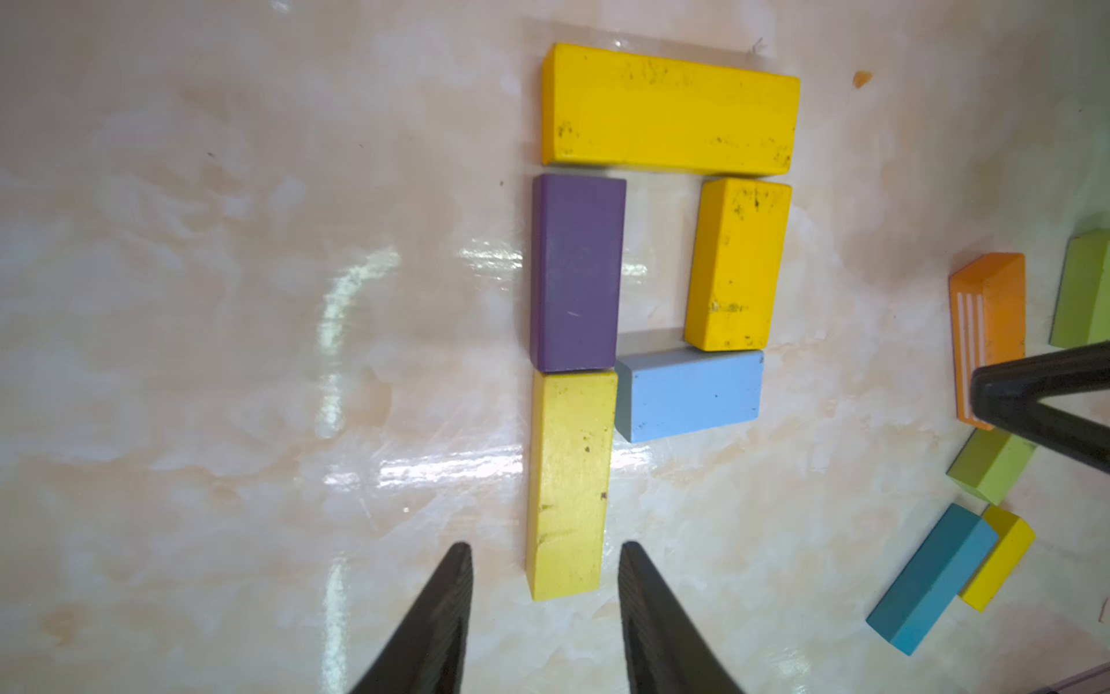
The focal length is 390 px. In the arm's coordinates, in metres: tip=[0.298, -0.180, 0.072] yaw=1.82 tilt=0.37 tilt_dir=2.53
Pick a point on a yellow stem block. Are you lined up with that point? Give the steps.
Yellow stem block: pixel (567, 480)
Where the gripper would land: (506, 443)
Offset right in the picture ≈ 0.020 m
Offset up in the picture ≈ -0.010 m
Picture right, in the arm's axes = (cos(yaw), sin(yaw)) = (cos(1.82), sin(1.82)) = (-0.247, 0.969)
Picture up, in the arm's axes = (-sin(yaw), cos(yaw)) = (-0.969, -0.247)
Move = offset right × picture right + offset up × picture up = 0.020 × (-0.247, 0.969) + (-0.010) × (-0.969, -0.247) = (0.005, 0.022) m
Goal = tip + move = (0.298, -0.180) + (0.005, 0.022) = (0.303, -0.158) m
Length of the move = √(0.005² + 0.022²) = 0.023 m
Lined up (within 0.02 m)? 0.023 ≥ 0.02, so no
